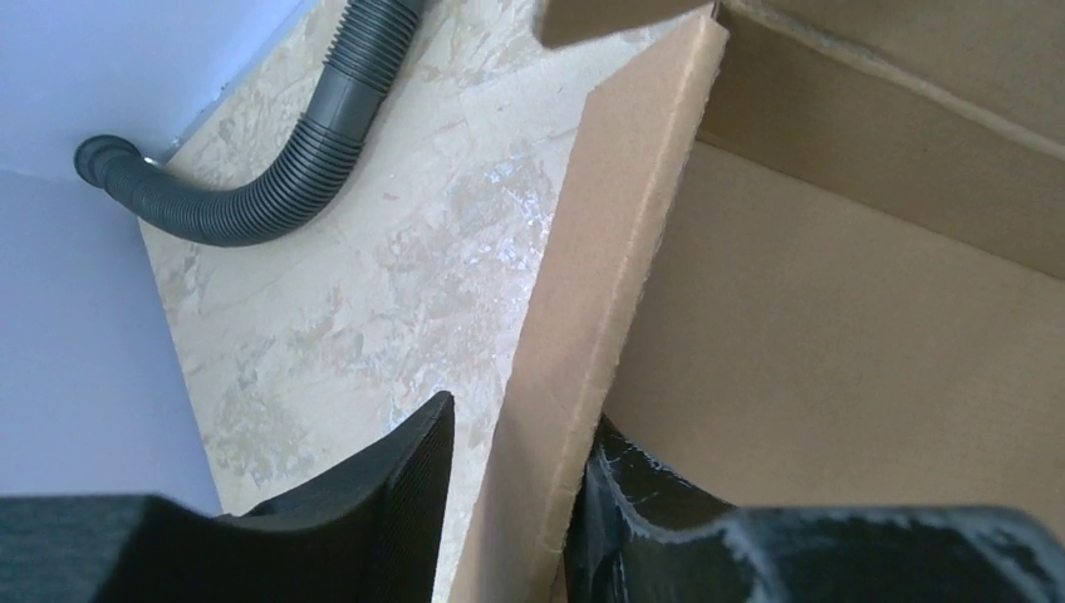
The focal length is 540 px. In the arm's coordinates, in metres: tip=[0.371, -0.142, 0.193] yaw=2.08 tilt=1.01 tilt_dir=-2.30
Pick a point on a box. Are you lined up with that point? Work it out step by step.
Box: at (796, 304)
Spot straight below the gripper: (664, 376)
Gap right in the image ~ 0.071 m
Gap up in the image ~ 0.029 m
Image right, in the arm's axes = (cos(yaw), sin(yaw)) = (cos(2.08), sin(2.08)) = (-0.487, 0.873)
Image up, in the arm's axes = (-sin(yaw), cos(yaw)) = (-0.873, -0.487)
Move = gap right * image right + gap up * image up = 0.071 * (-0.487, 0.873) + 0.029 * (-0.873, -0.487) = (-0.060, 0.048) m
New position = tip + move = (0.371, -0.142) + (-0.060, 0.048) = (0.311, -0.094) m
Distance to move = sqrt((-0.060)**2 + 0.048**2) = 0.077 m
Lined up (within 0.02 m)? 0.077 >= 0.02, so no
